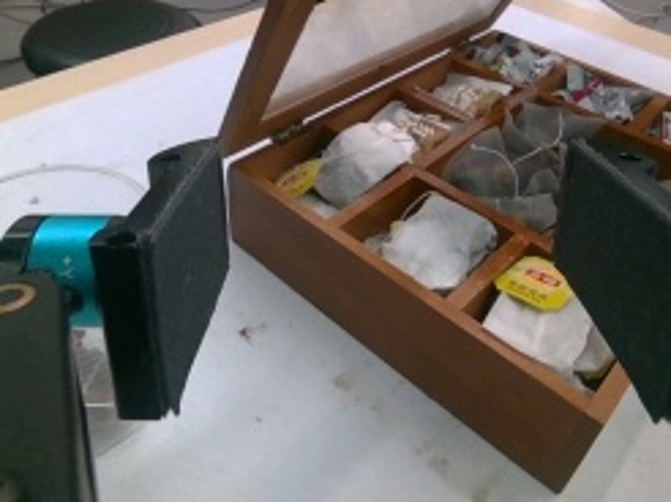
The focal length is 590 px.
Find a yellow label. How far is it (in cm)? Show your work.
Position in the image: (530, 282)
Edges: (510, 269), (569, 298)
Size in pixels = √((569 - 510)² + (298 - 269)²) = 66 px
Physical size ≈ 2.5 cm
Depth = focal length · physical size / size in pixels = 590 · 2.5 / 66 = 22.3 cm
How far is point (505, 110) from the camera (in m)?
0.349
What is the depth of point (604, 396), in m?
0.202
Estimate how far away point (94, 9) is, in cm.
110.2
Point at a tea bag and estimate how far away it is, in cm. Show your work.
Position in the image: (443, 238)
Edges: (407, 218), (473, 266)
Size in pixels = √((473 - 407)² + (266 - 218)²) = 82 px
Physical size ≈ 3.6 cm
Depth = focal length · physical size / size in pixels = 590 · 3.6 / 82 = 25.9 cm
